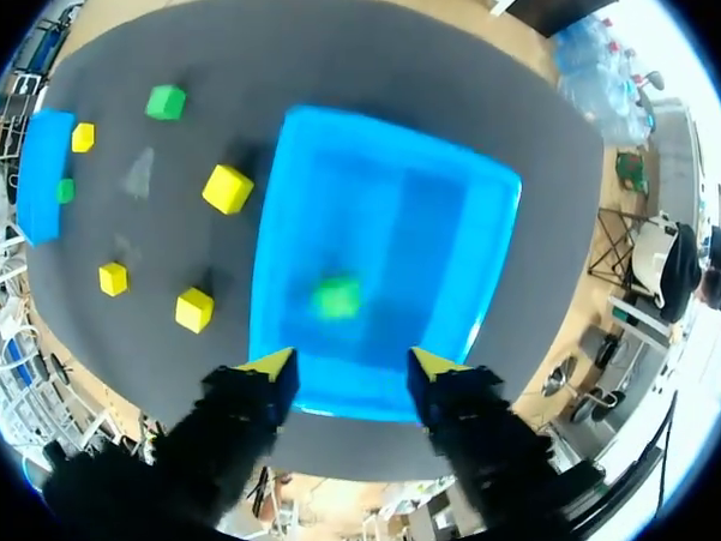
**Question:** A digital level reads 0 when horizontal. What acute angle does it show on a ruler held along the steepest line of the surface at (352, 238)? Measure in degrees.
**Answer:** 1

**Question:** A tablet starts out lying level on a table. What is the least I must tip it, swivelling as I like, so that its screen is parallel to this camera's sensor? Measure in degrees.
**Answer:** 16

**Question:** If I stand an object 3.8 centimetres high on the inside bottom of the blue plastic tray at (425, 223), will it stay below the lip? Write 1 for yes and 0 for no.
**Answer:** 1

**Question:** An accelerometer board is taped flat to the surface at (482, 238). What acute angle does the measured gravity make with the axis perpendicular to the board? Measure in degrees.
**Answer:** 87

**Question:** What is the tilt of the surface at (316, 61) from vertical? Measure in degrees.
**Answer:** 90

